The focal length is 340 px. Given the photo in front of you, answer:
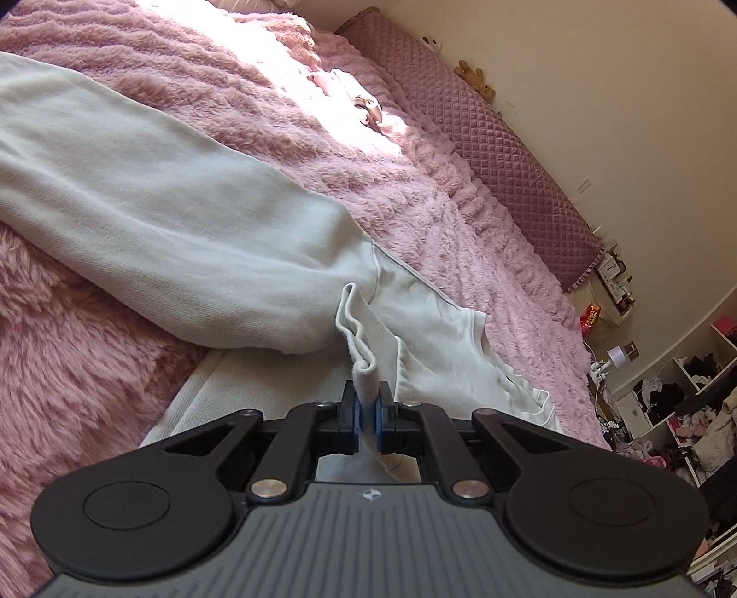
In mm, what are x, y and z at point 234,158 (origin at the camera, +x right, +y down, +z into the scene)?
(-104, -114, 232)

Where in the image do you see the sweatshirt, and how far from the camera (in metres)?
[438, 331], 0.349 metres

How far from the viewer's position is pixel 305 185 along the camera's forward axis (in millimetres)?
327

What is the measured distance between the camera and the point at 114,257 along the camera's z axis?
114mm

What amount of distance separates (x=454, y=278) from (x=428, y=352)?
0.882 feet

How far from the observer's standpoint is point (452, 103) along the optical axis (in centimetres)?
163.2

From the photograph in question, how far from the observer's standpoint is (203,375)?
0.13 m

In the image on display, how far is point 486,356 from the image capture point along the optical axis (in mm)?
418

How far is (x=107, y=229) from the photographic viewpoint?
0.388 ft

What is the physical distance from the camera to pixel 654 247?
5.869 feet

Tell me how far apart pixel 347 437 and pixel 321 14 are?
198.1cm

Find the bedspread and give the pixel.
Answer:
(69, 349)

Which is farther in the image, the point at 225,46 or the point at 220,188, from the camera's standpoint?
the point at 225,46

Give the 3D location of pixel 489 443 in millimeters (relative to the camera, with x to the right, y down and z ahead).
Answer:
(32, 36, 84)

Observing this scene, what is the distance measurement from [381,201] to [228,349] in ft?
1.37

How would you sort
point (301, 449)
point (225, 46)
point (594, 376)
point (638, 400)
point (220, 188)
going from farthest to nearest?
1. point (638, 400)
2. point (594, 376)
3. point (225, 46)
4. point (220, 188)
5. point (301, 449)

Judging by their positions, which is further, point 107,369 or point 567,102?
point 567,102

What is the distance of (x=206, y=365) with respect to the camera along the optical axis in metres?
0.14

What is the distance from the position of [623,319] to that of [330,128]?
7.199 ft
